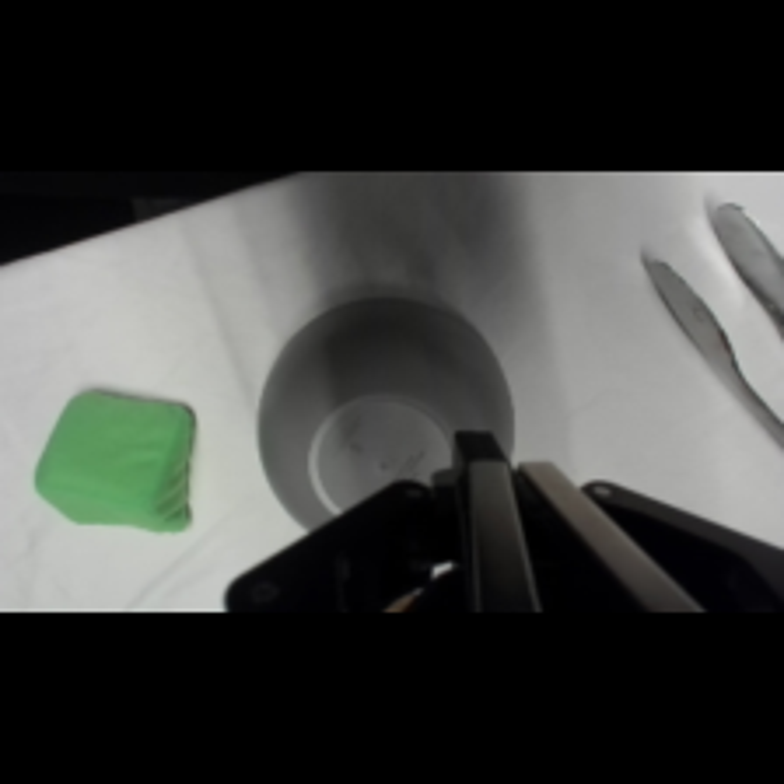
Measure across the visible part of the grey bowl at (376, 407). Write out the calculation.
Actual size ≈ 14.7 cm
Edges: (261, 442), (491, 355)
Apparent size = √((491 - 261)² + (442 - 355)²) = 246 px
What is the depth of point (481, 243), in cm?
26.6
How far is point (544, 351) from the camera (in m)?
0.28
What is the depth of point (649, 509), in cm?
10.0
